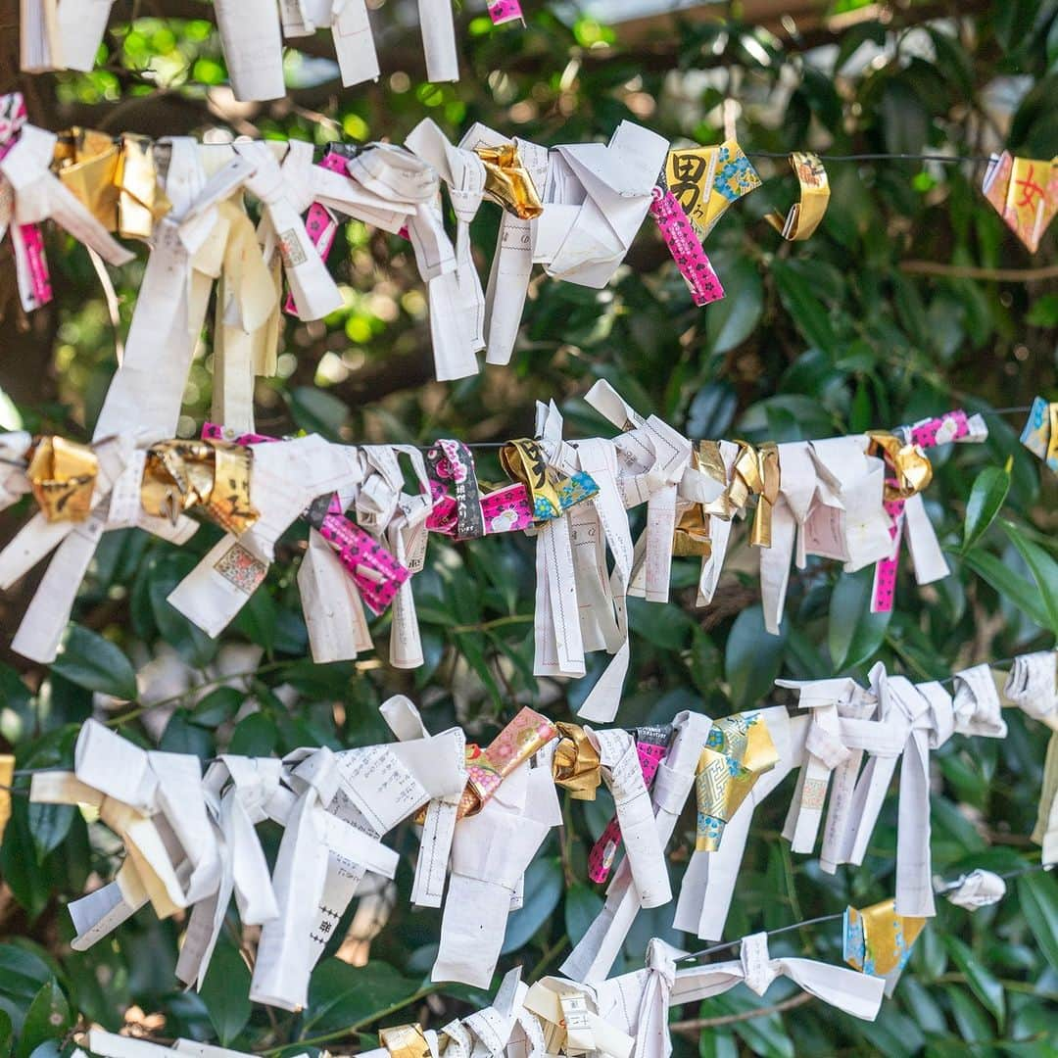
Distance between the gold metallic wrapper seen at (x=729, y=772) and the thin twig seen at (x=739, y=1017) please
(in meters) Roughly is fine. 0.19 meters
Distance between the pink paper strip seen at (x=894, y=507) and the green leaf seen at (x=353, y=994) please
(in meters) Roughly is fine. 0.35 meters
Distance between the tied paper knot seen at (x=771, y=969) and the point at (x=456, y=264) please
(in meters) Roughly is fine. 0.36 meters
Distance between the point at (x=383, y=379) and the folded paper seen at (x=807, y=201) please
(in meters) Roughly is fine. 0.50 meters
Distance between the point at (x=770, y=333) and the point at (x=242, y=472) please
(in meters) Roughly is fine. 0.50 meters
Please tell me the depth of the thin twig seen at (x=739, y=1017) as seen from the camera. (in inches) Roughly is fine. 37 inches
